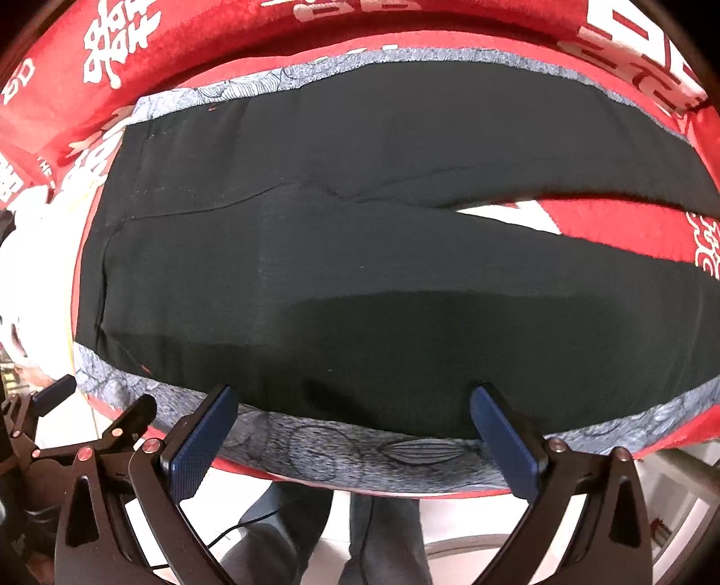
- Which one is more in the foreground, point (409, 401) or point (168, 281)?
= point (409, 401)
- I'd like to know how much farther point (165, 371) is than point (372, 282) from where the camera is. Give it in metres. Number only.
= 0.030
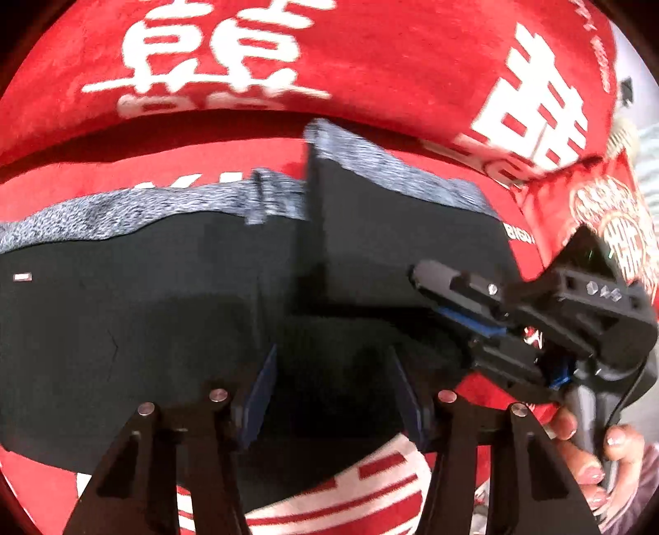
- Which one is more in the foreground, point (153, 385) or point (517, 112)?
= point (153, 385)
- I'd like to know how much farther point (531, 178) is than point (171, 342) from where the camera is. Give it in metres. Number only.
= 0.247
